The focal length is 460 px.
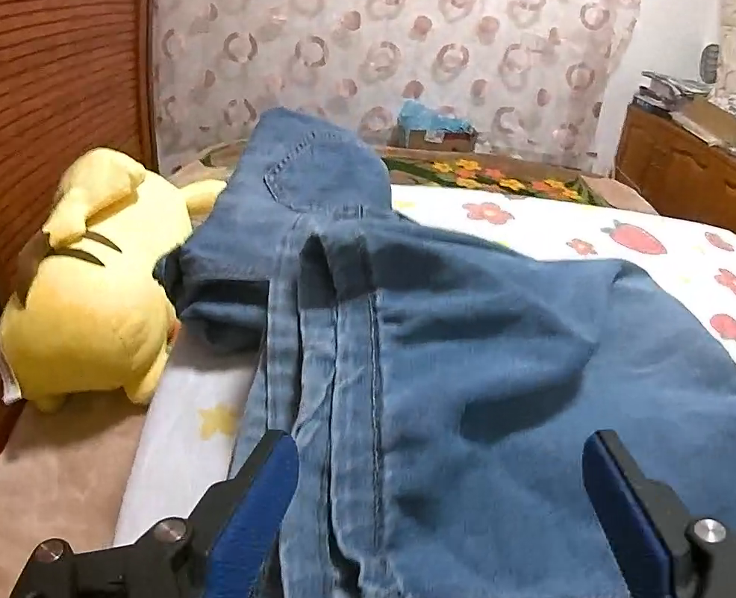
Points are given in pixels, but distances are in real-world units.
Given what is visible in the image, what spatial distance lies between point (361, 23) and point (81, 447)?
1996 millimetres

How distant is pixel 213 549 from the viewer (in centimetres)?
6.8

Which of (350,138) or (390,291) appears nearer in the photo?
(390,291)

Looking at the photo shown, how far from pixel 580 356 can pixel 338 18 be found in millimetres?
2092

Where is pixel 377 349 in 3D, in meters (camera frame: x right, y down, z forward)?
(0.004, 0.021, 0.188)

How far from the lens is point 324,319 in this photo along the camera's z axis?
0.207m

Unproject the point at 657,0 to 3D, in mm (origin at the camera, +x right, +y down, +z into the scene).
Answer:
(1435, -1637, 1698)

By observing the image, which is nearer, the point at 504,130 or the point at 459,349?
the point at 459,349

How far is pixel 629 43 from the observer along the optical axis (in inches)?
73.05

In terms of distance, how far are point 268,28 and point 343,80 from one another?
0.447 m

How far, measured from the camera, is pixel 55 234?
1.515 ft

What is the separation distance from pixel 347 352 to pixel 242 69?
2.147 meters

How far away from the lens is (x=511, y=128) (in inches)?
83.33

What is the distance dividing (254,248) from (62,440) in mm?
436

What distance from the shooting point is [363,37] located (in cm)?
187.5

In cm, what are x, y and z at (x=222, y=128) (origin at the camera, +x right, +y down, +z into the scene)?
(-73.5, -83.5, 208.8)

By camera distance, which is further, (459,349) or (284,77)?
(284,77)

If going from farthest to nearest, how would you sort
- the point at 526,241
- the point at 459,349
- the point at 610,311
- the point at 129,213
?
the point at 129,213 > the point at 526,241 > the point at 610,311 > the point at 459,349

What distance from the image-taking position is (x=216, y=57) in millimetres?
1882

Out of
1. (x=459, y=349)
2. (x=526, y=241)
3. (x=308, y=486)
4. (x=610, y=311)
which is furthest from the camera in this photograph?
(x=526, y=241)

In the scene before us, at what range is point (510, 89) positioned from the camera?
2.008m

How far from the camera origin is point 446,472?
0.514 feet

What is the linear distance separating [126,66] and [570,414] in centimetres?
120.7
